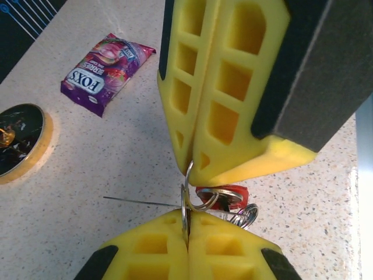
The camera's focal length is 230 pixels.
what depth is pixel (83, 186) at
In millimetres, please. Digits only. 336
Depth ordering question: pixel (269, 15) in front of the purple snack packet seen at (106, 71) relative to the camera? Yes.
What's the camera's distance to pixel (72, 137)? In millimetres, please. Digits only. 389
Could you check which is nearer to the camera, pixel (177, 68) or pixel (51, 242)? pixel (177, 68)
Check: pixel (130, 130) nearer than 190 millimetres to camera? No.
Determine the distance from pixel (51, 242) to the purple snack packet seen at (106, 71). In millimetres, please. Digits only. 283
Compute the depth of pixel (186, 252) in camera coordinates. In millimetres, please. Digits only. 64
